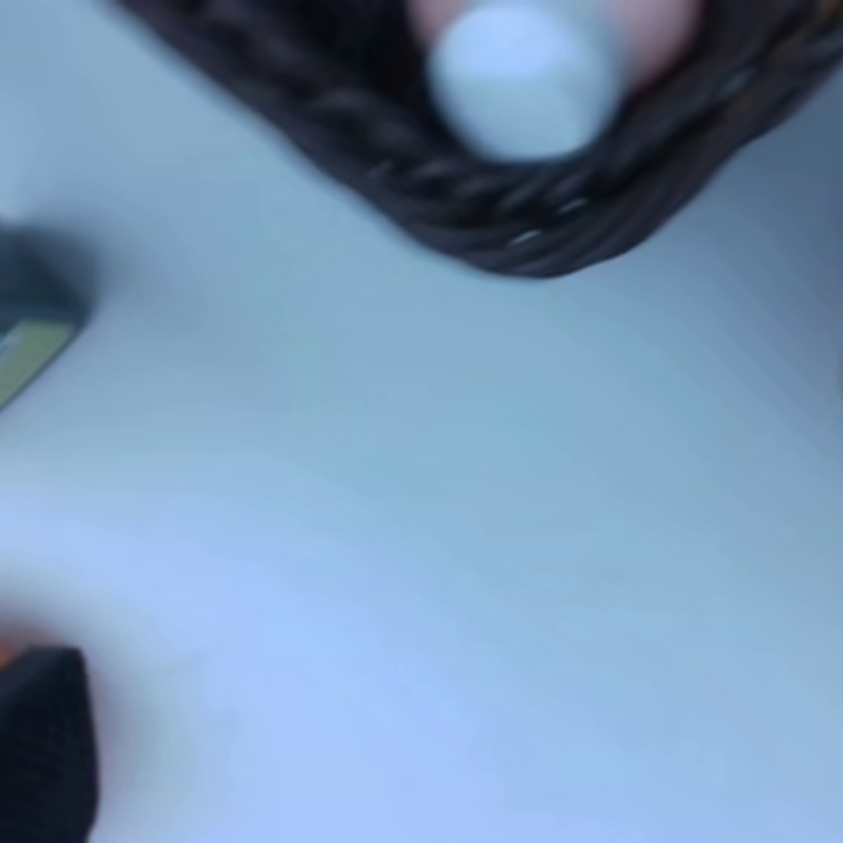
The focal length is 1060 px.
- Is the pink white-capped bottle near [533, 78] less than 0.17 metres away from the gripper tips or not? Answer yes or no.
- Yes.
- The dark olive-brown basket near [331, 69] is the target. How far do I shift sideways and vertically to align? Give it in m. Answer in a sentence.
- Translate 0.029 metres left and 0.062 metres up.
- How far does the TCP still need to travel forward to reach the level of the dark olive-brown basket near [331, 69]? Give it in m. Tell me briefly.
- Close to 0.083 metres.
